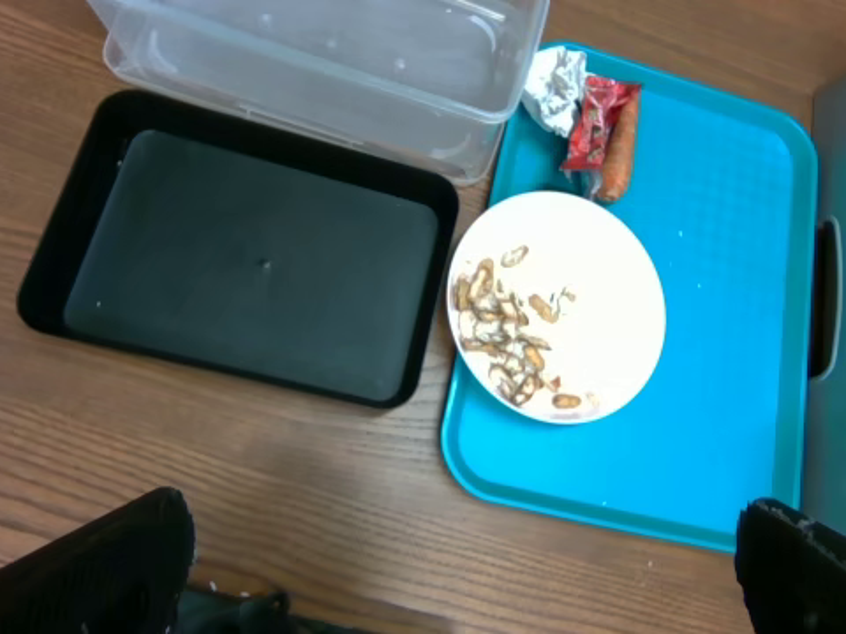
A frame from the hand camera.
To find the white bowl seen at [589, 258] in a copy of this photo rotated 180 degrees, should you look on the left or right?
left
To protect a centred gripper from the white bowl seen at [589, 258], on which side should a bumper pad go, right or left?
right
